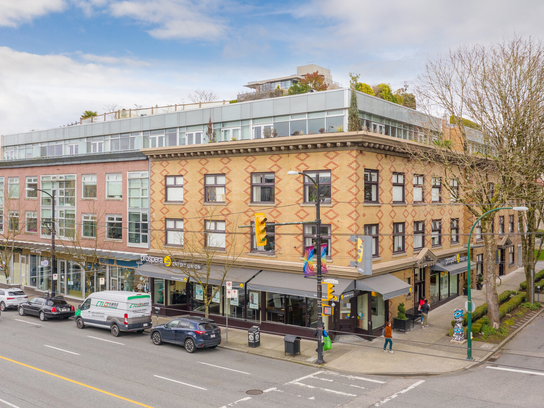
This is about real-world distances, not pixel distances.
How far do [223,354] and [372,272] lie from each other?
9136mm

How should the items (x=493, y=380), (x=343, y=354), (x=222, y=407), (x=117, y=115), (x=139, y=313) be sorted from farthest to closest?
(x=117, y=115)
(x=139, y=313)
(x=343, y=354)
(x=493, y=380)
(x=222, y=407)

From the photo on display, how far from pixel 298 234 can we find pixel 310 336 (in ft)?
19.0

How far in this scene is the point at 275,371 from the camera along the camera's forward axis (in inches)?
767

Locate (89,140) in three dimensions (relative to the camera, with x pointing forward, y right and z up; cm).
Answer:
(3946, -1643, 571)

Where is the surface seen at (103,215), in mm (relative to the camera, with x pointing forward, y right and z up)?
(36750, -14143, -963)

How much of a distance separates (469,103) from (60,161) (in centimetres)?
3402

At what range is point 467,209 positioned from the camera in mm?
37649

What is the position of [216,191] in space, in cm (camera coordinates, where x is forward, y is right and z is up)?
(2956, -373, 83)

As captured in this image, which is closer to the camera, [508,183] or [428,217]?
[508,183]

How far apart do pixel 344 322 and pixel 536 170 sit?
47.1 ft

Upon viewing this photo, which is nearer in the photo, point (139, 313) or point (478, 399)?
point (478, 399)

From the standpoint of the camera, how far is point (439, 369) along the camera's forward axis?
765 inches

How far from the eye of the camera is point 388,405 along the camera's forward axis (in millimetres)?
15310

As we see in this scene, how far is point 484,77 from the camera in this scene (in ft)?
79.5

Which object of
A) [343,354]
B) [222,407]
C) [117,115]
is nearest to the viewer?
[222,407]

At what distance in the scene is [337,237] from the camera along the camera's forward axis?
24.6m

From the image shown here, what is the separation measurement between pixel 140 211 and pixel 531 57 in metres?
27.7

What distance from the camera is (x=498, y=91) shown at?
2413cm

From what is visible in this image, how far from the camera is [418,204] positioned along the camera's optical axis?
93.7 feet

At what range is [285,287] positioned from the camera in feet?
80.9

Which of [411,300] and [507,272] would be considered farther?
[507,272]

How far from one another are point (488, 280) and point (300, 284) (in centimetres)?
1044
